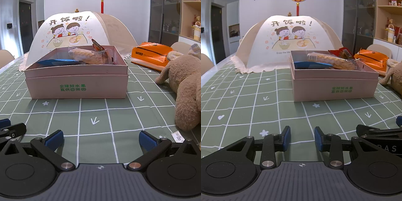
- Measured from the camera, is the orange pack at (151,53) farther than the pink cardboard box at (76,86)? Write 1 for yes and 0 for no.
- 1
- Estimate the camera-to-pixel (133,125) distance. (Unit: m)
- 0.170 metres
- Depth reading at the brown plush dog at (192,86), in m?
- 0.142 metres
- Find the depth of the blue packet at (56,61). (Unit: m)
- 0.241 metres
